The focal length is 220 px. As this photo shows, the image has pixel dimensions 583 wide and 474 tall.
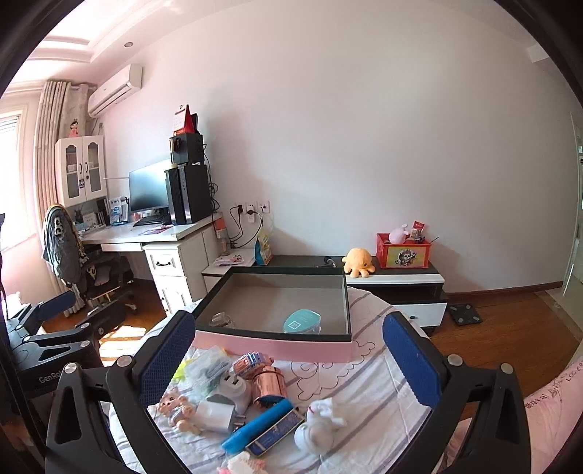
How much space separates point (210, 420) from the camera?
0.683 feet

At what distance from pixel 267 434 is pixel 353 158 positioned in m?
1.44

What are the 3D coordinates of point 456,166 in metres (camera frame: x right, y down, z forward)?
(1.183, -0.583, 1.155)

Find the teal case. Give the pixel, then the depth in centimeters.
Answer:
[302, 321], 36.8 centimeters

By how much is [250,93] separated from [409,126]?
110.8 cm

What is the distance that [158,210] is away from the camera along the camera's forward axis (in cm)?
164.8

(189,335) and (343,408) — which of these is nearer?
(189,335)

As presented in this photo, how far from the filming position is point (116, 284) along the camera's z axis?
1443mm

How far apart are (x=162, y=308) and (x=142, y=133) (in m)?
1.58

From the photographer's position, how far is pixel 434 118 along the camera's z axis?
42.76 inches

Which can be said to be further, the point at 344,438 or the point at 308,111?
the point at 308,111

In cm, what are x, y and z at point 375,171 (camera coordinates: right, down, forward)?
(56.7, -50.8, 130.8)

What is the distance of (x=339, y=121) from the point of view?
4.099 feet

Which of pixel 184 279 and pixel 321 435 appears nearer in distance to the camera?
pixel 321 435

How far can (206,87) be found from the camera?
130.4 centimetres

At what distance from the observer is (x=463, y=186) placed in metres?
1.18

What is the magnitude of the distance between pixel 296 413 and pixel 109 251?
1800 mm

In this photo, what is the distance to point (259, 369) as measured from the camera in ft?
0.91
